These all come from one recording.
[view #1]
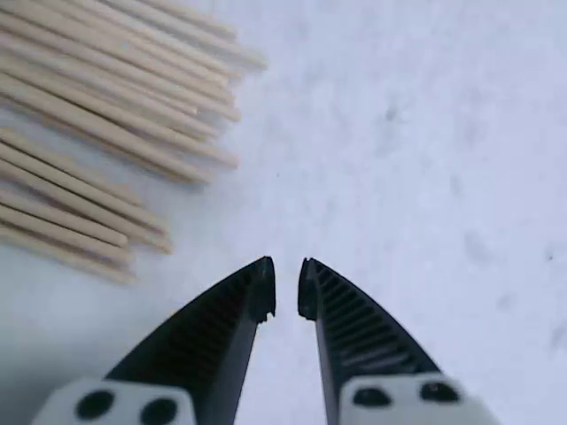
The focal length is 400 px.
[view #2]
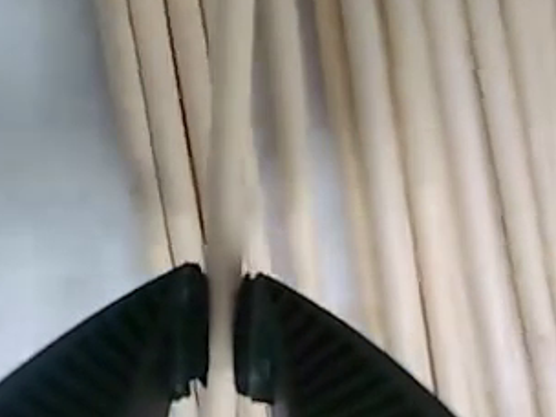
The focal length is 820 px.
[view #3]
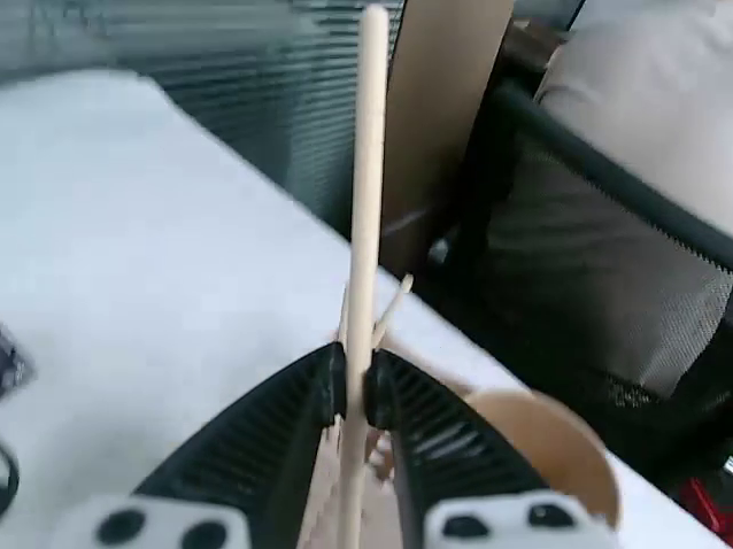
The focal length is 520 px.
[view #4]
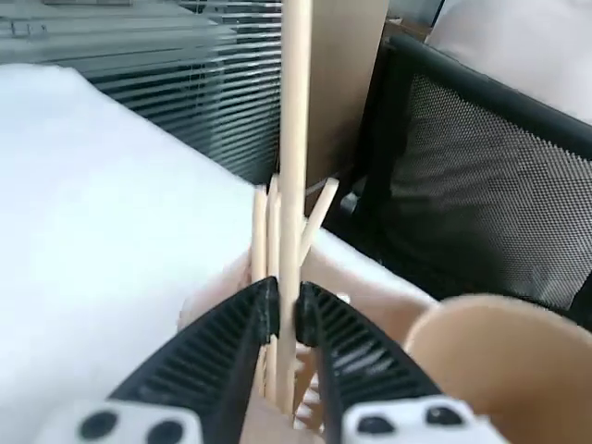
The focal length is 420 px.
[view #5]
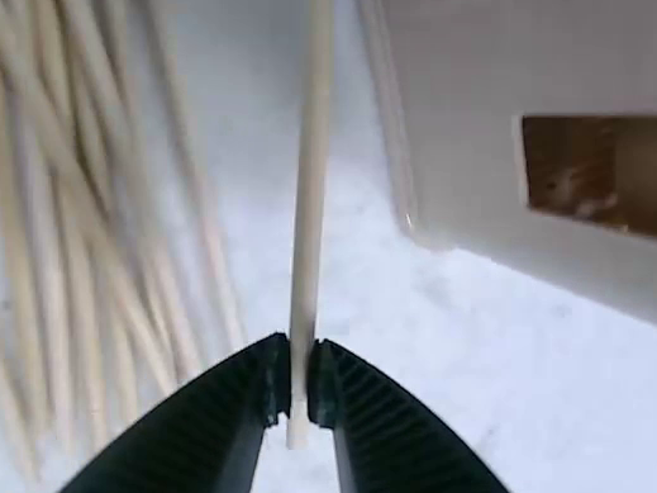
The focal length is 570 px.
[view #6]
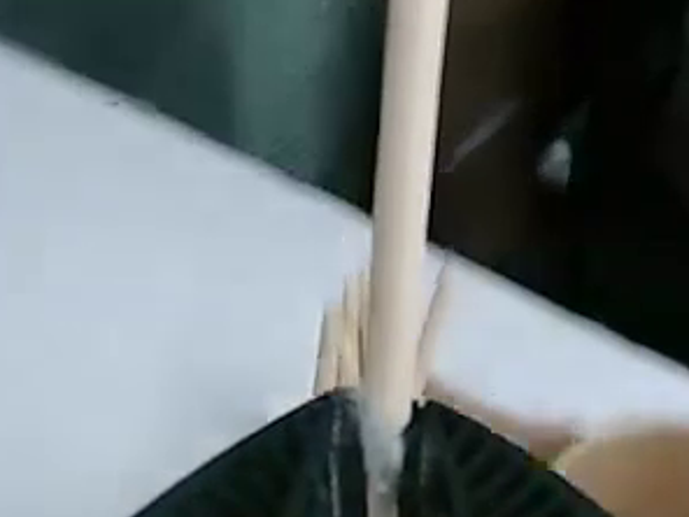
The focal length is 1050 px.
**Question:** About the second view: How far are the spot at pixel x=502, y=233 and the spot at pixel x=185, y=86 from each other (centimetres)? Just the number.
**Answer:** 6.9

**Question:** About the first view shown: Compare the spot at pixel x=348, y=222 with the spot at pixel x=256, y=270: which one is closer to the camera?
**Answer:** spot at pixel x=256, y=270

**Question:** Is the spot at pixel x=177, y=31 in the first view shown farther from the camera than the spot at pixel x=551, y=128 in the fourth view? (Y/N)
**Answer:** N

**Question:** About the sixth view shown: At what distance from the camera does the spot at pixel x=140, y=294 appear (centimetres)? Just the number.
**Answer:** 54.5

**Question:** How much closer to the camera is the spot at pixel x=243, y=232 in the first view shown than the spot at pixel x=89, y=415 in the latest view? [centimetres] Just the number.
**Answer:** 29.4

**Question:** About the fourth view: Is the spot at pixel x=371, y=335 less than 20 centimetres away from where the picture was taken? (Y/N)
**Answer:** Y

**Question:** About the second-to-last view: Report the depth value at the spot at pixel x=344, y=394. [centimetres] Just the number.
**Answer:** 11.3

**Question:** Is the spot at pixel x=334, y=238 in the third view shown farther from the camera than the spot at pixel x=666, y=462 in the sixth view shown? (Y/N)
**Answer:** Y

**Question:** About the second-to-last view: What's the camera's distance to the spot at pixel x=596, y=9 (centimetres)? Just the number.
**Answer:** 10.1

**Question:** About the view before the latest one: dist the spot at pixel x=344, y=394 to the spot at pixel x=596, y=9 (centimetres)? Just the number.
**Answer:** 8.4

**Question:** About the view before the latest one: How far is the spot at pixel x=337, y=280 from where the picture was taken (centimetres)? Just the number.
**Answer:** 18.5

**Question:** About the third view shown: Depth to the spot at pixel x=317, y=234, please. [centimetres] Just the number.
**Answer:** 56.6

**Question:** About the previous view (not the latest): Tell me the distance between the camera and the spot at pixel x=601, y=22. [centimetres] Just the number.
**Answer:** 10.1

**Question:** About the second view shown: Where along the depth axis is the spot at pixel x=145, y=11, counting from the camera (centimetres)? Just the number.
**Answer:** 13.9

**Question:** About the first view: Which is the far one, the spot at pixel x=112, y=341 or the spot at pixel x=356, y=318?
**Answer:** spot at pixel x=112, y=341

